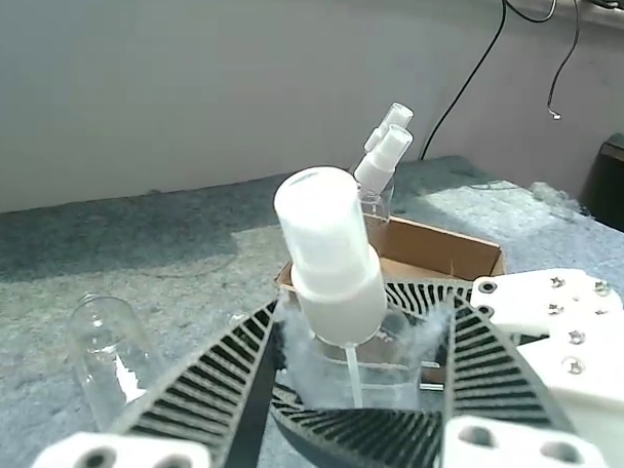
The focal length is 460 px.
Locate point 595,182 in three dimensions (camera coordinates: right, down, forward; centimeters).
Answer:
(68.7, -12.5, 112.0)

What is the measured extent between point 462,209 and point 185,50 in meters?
0.358

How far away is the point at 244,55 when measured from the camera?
0.482 metres

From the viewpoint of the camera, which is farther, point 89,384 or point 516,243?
point 516,243

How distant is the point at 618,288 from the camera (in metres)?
0.447

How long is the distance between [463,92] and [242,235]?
1.471 ft

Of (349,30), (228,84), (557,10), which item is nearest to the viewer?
(228,84)

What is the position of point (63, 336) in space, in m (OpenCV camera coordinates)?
(-0.159, 0.065, 0.299)

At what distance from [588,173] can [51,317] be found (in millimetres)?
1141

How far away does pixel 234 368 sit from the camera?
0.332 feet

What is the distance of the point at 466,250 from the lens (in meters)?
0.413

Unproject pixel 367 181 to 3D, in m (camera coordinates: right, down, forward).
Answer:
(0.037, -0.035, 0.306)

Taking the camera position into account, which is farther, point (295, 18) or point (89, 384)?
point (295, 18)

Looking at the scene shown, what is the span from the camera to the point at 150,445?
76 millimetres

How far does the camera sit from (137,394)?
0.875 feet

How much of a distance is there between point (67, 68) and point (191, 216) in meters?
0.164

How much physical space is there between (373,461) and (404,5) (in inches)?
22.74

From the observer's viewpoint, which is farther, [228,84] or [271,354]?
[228,84]

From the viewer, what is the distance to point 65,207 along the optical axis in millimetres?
440

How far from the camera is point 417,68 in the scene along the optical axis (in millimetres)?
633

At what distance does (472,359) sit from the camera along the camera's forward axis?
9.8 centimetres

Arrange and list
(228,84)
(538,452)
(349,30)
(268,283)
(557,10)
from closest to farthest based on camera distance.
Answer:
(538,452) < (268,283) < (228,84) < (349,30) < (557,10)

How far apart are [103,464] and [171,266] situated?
0.318 m
